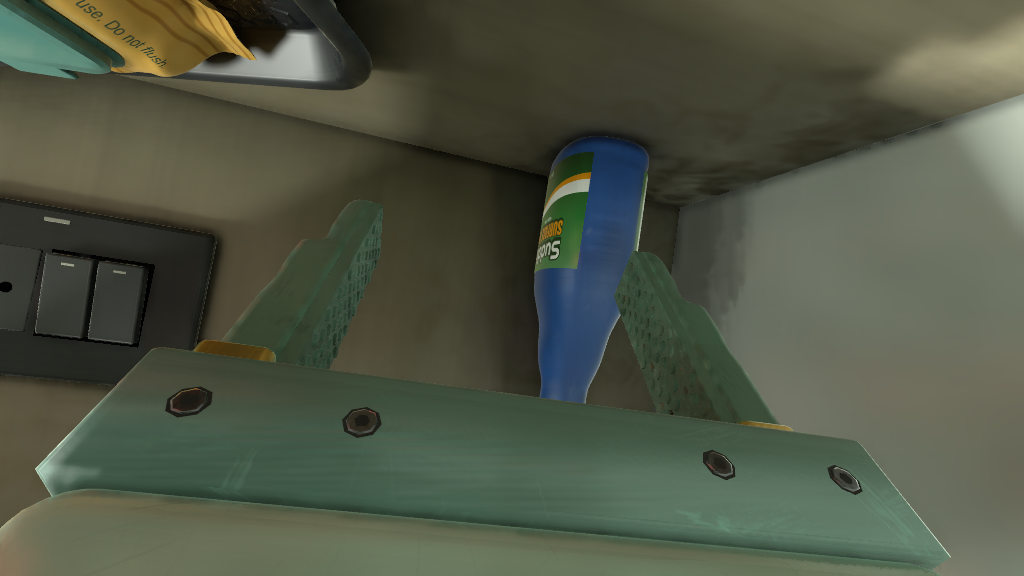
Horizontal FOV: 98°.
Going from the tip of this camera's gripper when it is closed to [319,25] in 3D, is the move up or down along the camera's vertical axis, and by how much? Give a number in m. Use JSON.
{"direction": "up", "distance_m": 0.072}

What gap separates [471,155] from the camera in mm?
301

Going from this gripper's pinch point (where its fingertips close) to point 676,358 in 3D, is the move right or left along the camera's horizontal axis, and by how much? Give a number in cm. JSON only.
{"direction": "right", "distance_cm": 4.3}

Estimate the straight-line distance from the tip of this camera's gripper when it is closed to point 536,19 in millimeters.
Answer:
82

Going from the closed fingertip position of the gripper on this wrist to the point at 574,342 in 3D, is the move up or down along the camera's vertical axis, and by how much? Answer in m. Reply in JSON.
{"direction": "down", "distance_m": 0.041}

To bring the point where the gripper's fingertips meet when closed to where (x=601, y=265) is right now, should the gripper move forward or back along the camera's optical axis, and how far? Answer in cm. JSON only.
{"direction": "forward", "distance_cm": 7.6}

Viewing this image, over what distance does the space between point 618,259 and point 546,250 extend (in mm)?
42

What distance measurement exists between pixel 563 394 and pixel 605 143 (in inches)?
5.43

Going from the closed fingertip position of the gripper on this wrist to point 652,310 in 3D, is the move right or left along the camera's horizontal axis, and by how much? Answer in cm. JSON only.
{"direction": "right", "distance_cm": 4.2}

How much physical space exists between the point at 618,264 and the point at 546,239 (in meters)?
0.046

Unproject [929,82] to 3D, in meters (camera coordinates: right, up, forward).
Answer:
(0.146, 0.072, 0.156)

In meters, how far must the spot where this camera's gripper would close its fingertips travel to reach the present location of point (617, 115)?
0.108

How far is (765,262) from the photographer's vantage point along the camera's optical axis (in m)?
0.257

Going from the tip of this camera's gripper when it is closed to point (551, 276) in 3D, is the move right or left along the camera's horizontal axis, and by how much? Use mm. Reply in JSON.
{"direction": "right", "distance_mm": 23}

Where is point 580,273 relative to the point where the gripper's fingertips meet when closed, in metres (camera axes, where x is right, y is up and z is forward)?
(0.037, -0.004, 0.077)

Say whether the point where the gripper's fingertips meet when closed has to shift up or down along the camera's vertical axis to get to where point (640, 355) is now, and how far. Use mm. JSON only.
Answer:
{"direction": "down", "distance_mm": 32}

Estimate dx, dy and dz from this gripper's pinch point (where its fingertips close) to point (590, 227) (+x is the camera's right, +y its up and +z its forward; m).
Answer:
(0.042, 0.019, 0.078)

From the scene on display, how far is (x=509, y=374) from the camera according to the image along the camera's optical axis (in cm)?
31.1

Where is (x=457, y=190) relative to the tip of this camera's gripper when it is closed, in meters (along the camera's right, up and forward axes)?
(-0.036, 0.055, 0.154)

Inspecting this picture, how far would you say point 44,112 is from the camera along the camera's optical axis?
25.1 centimetres
